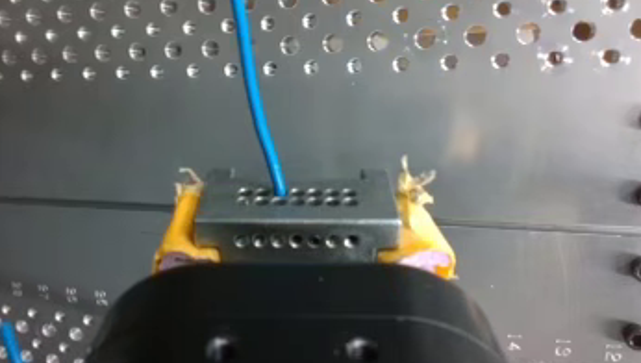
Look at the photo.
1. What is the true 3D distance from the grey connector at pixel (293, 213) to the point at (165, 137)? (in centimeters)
approximately 18.3 cm
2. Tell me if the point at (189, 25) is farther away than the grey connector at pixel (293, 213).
yep
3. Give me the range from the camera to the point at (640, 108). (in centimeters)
approximately 22.2 cm
